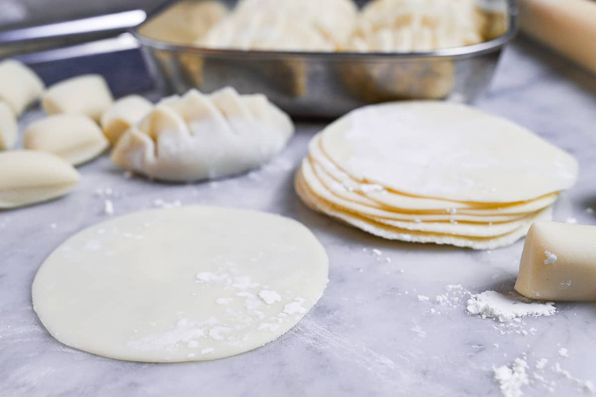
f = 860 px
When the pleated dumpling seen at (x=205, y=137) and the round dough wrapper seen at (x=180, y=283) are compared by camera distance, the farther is the pleated dumpling.
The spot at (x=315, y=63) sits thirty-seven centimetres from the camera.
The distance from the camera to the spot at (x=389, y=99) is thirty-eight centimetres.
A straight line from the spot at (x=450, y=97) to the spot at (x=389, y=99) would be three centimetres long.
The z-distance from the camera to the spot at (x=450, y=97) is thirty-eight centimetres.
